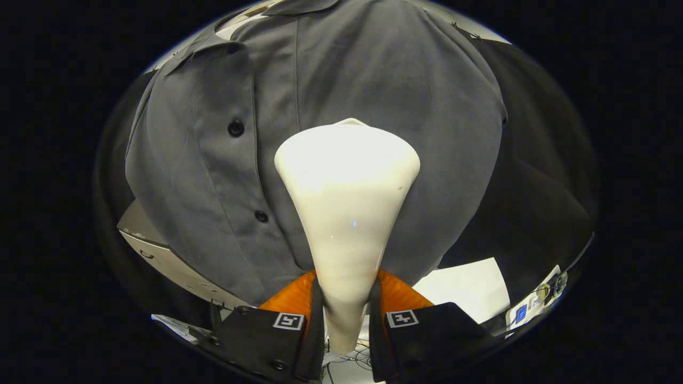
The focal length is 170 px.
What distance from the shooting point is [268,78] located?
0.086 meters

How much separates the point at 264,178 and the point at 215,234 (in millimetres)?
119

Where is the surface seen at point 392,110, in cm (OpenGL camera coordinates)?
(3.3, 6.9, -10.6)

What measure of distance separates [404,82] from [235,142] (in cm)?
13.8

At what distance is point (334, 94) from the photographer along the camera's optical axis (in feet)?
0.324

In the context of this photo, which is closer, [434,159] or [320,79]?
[320,79]

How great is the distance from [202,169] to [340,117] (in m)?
0.138

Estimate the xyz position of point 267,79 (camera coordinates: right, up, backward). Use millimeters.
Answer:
(-57, 97, -86)

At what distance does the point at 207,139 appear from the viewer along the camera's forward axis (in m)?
0.101

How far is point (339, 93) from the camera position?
9.8 centimetres

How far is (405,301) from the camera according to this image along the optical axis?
0.276 feet

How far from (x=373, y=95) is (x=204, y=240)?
0.254 metres

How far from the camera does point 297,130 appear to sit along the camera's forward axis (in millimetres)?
110

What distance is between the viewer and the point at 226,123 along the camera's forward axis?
0.099 metres

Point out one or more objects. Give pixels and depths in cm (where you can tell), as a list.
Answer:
- black-buttoned placket (235, 128): 10.3 cm
- hanging grey button-front shirt (427, 107): 10.4 cm
- garment steamer (347, 214)

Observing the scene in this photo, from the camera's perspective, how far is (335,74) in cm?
9.0

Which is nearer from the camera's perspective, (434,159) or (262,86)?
(262,86)
